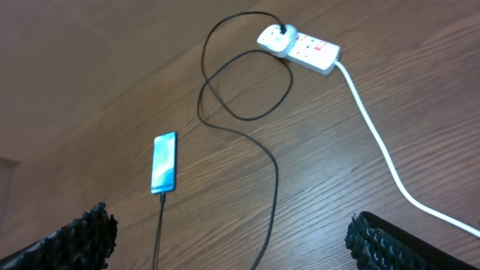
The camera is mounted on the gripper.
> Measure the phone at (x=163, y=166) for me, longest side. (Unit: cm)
Roughly 15.5 centimetres at its longest.
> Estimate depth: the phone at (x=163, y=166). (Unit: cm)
62.6 centimetres.
